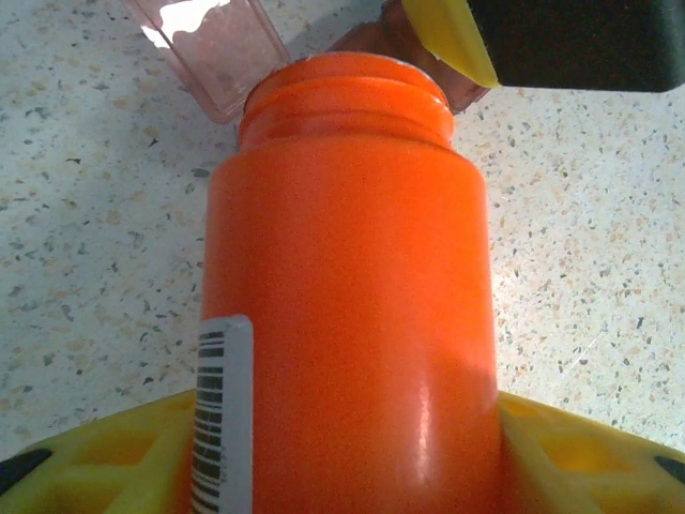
[request] Camera-to-point <203, 322> range?
[reply] 6.8 cm
[request] Point <203, 322> to the orange pill bottle seen at <353, 268>, how far?
[reply] 2.7 cm
[request] From the camera, how far is the orange pill bottle seen at <353, 268>?
[reply] 6.1 cm
[request] From the viewpoint of this shot, is point <551, 345> under 20 cm away?
[reply] Yep
[request] depth of point <63, 159>
[reply] 11.7 cm
[request] What's the camera's distance to point <124, 201>?
[reply] 12.1 cm
